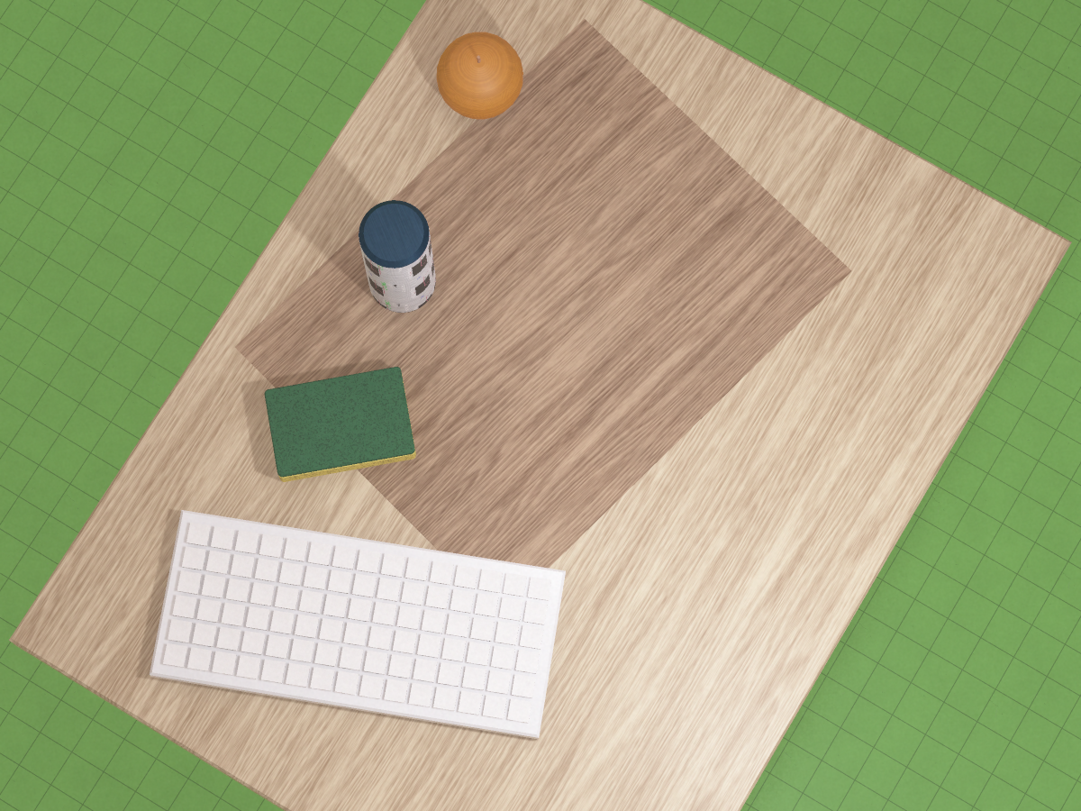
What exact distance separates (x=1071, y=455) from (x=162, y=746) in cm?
100.9

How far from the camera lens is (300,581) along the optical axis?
2.153 m

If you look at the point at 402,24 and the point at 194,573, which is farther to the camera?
the point at 402,24

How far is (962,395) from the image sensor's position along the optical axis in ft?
7.228

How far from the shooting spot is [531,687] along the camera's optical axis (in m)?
2.133

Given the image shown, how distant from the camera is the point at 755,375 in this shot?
2.207 meters

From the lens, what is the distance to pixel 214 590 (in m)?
2.151

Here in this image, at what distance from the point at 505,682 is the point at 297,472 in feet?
0.748

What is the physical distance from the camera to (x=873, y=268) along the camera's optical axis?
7.308 ft

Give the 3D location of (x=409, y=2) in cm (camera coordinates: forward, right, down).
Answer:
(311.5, -14.5, -44.7)

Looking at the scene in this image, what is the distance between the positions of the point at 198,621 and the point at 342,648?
0.113m

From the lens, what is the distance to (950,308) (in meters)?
2.220

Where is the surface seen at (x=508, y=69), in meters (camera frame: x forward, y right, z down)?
(2.207, -0.025, -0.264)

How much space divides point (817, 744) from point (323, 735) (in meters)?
0.908

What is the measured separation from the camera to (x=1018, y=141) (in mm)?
3075
